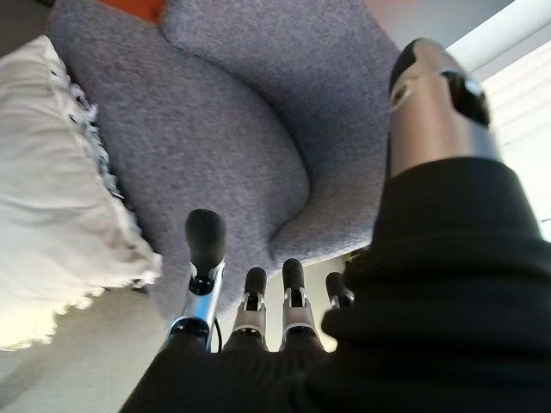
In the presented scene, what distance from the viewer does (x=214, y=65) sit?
0.638 m

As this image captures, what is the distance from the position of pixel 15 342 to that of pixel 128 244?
288 mm

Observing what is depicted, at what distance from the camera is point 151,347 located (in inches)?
24.30

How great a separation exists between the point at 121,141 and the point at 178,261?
19.5cm

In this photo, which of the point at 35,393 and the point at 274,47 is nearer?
the point at 35,393

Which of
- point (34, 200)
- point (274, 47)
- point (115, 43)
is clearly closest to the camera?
point (34, 200)

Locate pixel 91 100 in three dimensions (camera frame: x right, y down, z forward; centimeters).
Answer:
(-26.7, -16.6, 39.5)

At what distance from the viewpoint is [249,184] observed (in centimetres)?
52.2

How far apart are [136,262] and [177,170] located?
5.90 inches

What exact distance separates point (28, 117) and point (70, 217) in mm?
144

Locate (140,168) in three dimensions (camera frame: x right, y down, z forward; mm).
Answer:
(-188, -62, 383)

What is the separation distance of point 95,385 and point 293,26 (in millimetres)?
901

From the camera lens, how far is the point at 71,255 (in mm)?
315

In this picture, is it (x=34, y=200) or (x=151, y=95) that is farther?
(x=151, y=95)

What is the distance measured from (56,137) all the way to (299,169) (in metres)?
0.541

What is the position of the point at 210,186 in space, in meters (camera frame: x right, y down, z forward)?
(-0.100, -0.041, 0.444)

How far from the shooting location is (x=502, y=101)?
3.725 ft

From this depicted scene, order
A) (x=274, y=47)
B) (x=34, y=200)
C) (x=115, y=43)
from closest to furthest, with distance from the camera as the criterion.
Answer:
(x=34, y=200), (x=115, y=43), (x=274, y=47)

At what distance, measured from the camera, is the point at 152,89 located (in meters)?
0.439

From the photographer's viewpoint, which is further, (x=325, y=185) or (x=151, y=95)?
(x=325, y=185)

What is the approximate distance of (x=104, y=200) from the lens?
34.7 centimetres

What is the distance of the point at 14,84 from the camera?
1.108 feet

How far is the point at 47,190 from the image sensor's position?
31.9 centimetres
